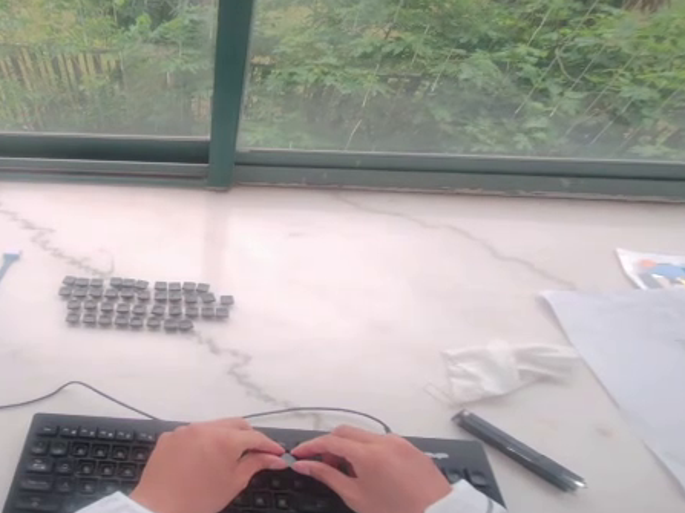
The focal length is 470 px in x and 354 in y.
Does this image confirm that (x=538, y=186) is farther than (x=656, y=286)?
Yes

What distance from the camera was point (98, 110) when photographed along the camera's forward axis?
583.5 cm

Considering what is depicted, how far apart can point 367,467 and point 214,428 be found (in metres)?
0.120

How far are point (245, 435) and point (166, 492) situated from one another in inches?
3.45

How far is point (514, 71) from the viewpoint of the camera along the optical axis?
4.471 m

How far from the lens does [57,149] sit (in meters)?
0.896

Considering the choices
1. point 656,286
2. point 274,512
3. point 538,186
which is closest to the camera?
point 274,512

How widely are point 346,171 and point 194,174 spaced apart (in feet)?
0.816

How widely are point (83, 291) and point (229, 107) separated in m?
0.384

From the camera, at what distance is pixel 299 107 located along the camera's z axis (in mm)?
4637

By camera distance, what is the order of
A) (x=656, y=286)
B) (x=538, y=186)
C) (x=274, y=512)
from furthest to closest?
(x=538, y=186) → (x=656, y=286) → (x=274, y=512)

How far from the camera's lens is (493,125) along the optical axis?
457.3cm

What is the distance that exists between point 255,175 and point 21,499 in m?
0.681

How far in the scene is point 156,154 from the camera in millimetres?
1019

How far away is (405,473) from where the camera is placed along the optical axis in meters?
0.381

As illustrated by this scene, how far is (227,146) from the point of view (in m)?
0.719

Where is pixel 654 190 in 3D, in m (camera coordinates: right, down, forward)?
(0.453, -0.133, 0.984)

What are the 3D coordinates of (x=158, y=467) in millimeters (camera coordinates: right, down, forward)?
(-138, 220, 339)

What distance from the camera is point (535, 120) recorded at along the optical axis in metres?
4.529

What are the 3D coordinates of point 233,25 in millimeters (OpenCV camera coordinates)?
(-126, -352, 557)

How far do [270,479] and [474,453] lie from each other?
7.58 inches
